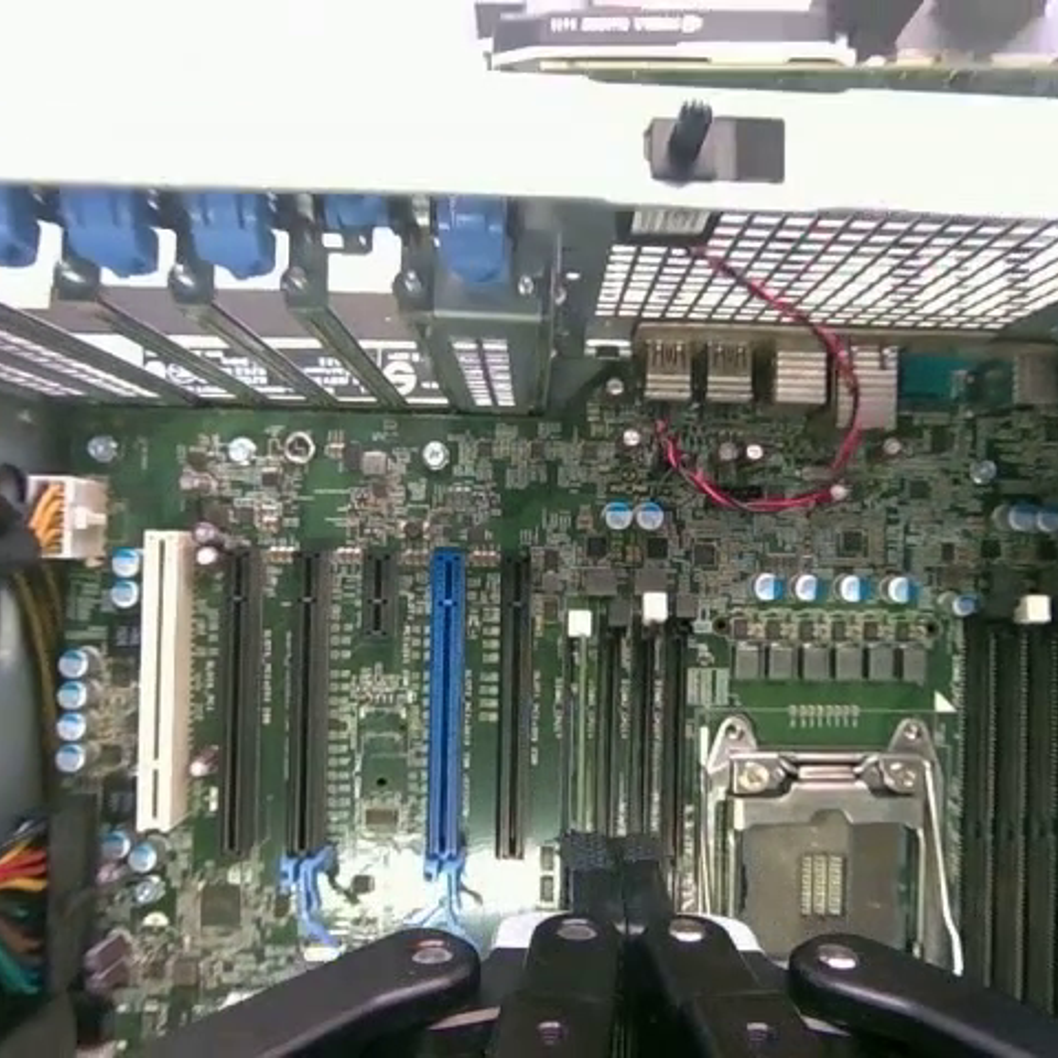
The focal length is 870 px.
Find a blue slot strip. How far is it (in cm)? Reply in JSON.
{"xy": [446, 567], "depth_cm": 26.0}
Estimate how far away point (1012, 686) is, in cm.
27.0
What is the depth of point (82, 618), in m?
0.260
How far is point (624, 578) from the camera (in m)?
0.268
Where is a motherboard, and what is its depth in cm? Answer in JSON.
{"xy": [386, 655], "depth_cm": 26.5}
